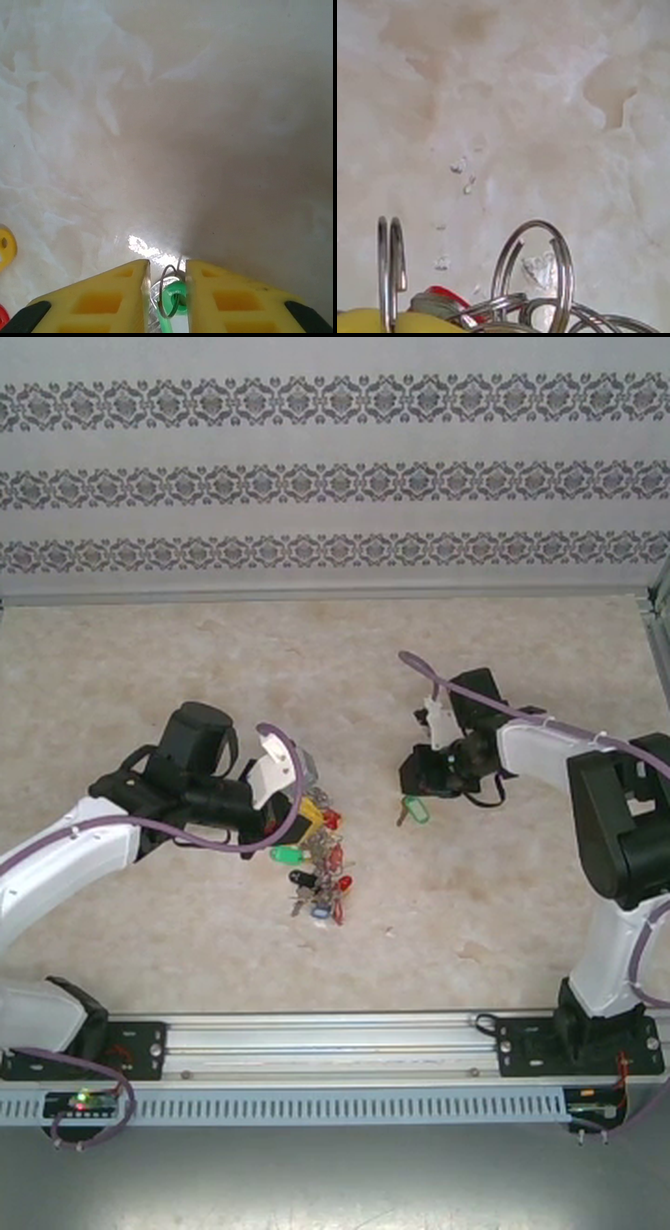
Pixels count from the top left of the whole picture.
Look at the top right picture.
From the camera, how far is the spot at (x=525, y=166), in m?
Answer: 0.316 metres
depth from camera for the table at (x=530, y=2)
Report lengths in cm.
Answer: 36.6 centimetres
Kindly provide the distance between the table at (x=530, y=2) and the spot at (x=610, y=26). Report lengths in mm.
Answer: 48 millimetres
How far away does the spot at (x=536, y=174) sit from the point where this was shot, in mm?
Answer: 316 millimetres
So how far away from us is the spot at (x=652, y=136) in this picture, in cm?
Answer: 35.2 centimetres
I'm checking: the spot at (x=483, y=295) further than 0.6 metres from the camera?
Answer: nope
